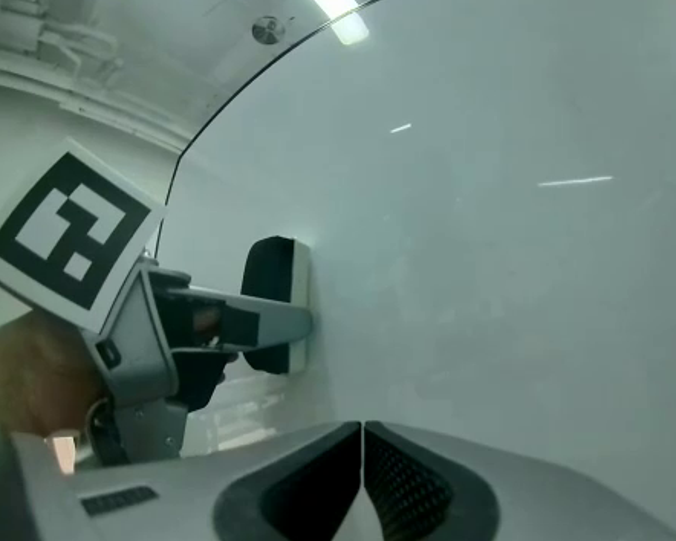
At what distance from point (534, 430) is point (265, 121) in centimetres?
44.6

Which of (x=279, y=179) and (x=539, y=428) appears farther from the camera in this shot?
(x=279, y=179)

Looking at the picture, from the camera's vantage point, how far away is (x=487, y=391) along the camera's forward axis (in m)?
0.101

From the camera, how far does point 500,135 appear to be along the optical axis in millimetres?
129

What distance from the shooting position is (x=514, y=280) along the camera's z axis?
0.354ft

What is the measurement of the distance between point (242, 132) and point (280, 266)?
1.033 feet

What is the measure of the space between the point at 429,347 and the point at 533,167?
13.3 cm

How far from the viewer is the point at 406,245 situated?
0.496 feet

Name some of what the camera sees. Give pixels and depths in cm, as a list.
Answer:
- eraser (269, 278): 18.8 cm

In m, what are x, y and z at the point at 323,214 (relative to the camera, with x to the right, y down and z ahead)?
(-0.013, -0.048, 0.201)

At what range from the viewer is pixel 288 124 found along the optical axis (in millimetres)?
279

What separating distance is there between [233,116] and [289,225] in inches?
14.70

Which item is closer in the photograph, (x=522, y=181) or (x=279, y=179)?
(x=522, y=181)

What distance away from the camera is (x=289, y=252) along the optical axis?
18.7cm

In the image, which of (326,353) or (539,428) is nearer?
(539,428)

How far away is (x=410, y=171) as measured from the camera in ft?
0.533

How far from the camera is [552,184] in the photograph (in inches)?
4.12

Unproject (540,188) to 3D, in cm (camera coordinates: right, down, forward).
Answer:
(11.9, -5.4, 10.9)
